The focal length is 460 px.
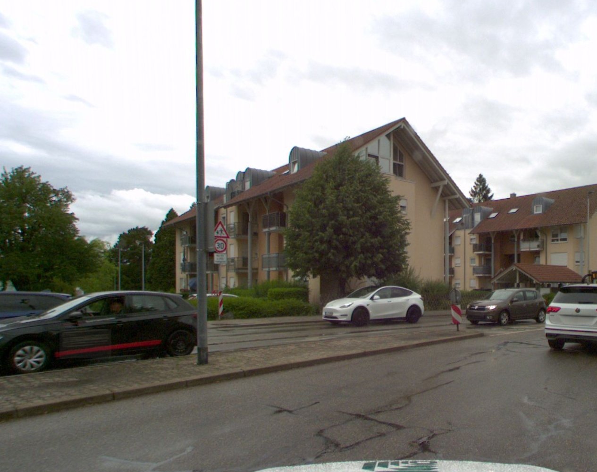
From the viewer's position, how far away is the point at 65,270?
38.4 meters

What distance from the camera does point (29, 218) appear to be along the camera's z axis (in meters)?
37.1

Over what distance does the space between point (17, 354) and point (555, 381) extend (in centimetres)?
899

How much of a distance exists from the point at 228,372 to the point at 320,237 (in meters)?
15.8

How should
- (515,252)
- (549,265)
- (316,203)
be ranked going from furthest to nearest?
(515,252)
(549,265)
(316,203)

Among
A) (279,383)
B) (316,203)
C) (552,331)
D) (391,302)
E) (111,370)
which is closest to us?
(279,383)

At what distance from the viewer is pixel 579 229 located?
43.2 metres

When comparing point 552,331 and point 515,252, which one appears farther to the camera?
point 515,252

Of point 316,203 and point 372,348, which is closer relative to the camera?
point 372,348

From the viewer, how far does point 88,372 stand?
312 inches

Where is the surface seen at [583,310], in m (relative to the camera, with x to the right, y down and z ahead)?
(6.21, 1.54, 8.86)

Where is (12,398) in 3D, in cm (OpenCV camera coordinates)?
(-335, 196, 619)

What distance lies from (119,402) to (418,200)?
100 feet

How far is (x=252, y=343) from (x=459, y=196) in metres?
26.6

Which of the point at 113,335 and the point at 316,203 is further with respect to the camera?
the point at 316,203

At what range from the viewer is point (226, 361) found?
8.53m

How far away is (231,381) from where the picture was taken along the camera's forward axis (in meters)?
7.29

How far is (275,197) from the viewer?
36.4m

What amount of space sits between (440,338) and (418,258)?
2279 cm

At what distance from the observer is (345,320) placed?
18.1m

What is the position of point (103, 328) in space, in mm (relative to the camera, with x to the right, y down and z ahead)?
(-3521, 1754, 9425)

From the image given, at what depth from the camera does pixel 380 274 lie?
84.0ft

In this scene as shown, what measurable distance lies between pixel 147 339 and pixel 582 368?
863cm
